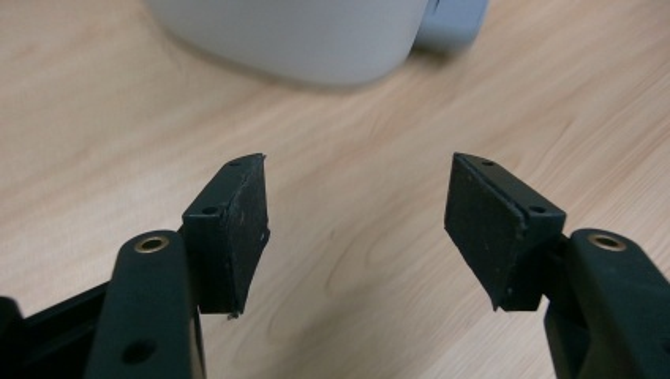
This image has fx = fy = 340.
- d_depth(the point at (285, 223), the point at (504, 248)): 8.0 cm
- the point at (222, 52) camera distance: 19.9 cm
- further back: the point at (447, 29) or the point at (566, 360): the point at (447, 29)
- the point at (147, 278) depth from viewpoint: 6.4 cm
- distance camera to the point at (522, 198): 8.1 cm
